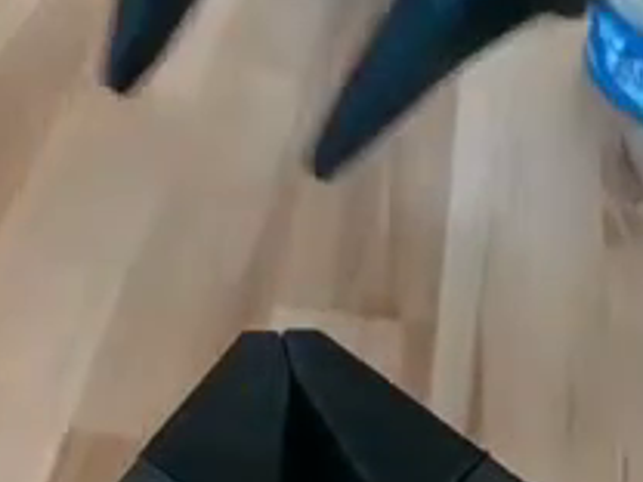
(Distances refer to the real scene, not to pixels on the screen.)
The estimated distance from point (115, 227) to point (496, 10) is 5.3 inches.
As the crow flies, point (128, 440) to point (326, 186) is 4.1 inches.
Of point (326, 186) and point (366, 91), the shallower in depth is point (366, 91).
